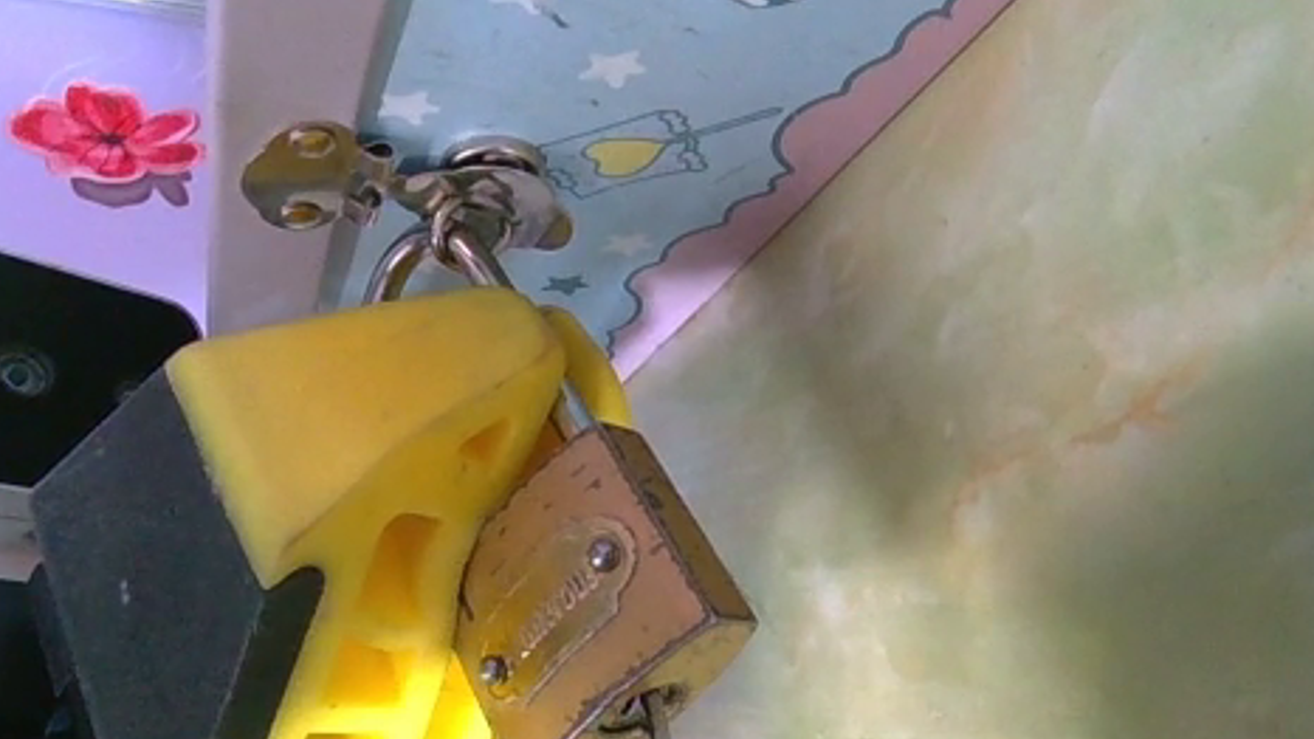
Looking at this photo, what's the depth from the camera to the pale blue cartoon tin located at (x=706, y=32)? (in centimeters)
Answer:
approx. 11.4 centimeters
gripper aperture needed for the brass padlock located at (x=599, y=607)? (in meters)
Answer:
approx. 0.028 meters
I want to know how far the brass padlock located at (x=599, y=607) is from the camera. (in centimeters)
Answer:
approx. 10.3 centimeters
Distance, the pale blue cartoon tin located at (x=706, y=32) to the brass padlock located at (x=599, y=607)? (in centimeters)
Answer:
approx. 6.0 centimeters
